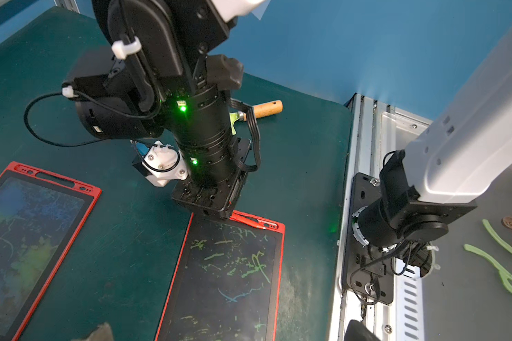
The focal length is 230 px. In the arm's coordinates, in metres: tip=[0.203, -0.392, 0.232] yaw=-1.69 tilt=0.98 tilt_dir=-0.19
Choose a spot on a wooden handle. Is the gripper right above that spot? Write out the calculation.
Wooden handle: at (272, 107)
Spot straight below the gripper: (207, 331)
Error right in the image: about 0.106 m
Error up in the image: about 0.345 m
Image right, in the arm's axes = (cos(yaw), sin(yaw)) = (cos(-1.69), sin(-1.69)) = (-0.119, -0.993)
Image up, in the arm's axes = (-sin(yaw), cos(yaw)) = (0.993, -0.119)
Move = error right * image right + error up * image up = 0.106 * (-0.119, -0.993) + 0.345 * (0.993, -0.119) = (0.330, -0.146) m
New position = tip + move = (0.203, -0.392) + (0.330, -0.146) = (0.533, -0.538) m
Length of the move = sqrt(0.330^2 + (-0.146)^2) = 0.361 m
Lined up (within 0.02 m)? 0.361 >= 0.02, so no
